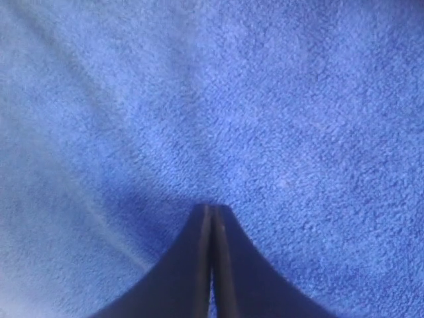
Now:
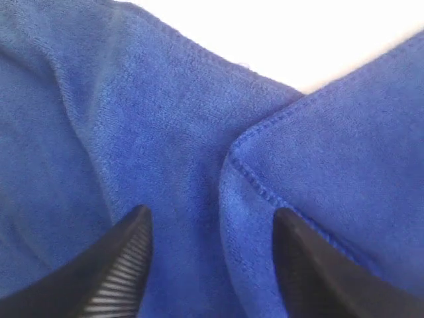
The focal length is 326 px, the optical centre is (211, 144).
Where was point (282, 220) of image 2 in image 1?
on the gripper
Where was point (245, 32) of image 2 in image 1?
out of view
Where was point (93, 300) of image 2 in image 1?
on the gripper
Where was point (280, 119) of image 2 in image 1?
out of view
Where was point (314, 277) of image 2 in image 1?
on the gripper
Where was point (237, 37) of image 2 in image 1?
out of view
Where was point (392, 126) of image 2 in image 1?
out of view
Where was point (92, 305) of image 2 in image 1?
on the gripper
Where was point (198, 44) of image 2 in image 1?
out of view
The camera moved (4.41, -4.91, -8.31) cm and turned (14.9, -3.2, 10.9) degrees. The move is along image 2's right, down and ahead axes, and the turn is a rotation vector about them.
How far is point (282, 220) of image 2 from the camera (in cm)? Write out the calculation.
Match in image 1: it moves with the camera, so can't triangulate
Depth ~ 10.5 cm
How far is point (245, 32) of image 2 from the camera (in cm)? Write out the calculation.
Match in image 1: out of view, so can't triangulate
Depth ~ 18.9 cm
